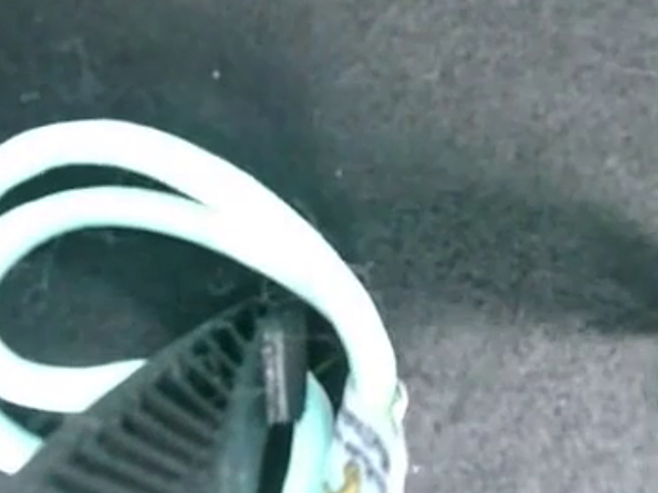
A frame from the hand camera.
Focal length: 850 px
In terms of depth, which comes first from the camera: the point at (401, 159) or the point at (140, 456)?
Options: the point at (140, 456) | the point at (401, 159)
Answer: the point at (140, 456)
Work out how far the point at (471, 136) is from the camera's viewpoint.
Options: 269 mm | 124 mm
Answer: 124 mm
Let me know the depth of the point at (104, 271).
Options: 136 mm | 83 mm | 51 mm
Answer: 136 mm
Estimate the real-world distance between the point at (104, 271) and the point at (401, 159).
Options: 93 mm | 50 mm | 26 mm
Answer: 50 mm
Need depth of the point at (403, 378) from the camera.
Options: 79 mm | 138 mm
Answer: 138 mm
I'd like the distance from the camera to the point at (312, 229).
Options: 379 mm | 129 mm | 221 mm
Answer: 129 mm
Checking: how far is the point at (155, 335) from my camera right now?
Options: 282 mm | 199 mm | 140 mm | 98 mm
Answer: 140 mm
